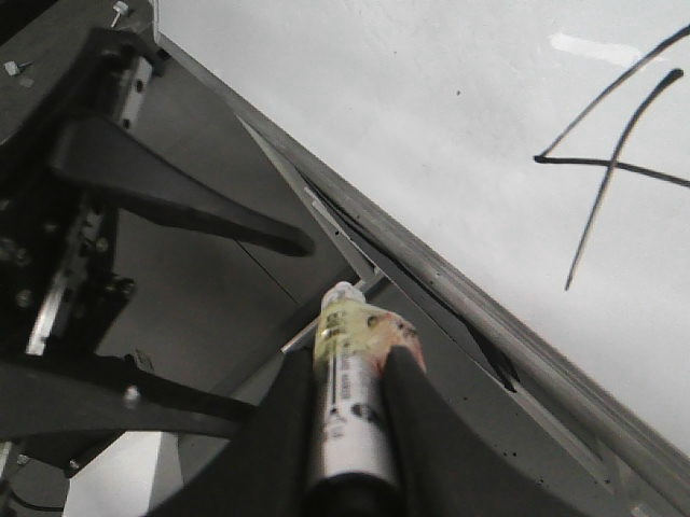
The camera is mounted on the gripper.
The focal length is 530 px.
Relative to the camera, is point (x=4, y=281) farther off than point (x=263, y=320)? no
For this image, determine the depth of point (x=461, y=460). roughly 0.072 meters
Depth order question: does point (x=403, y=114) come after point (x=77, y=334) going away from the camera? yes
How far back from the lens is point (x=35, y=198)? roughly 0.167 meters
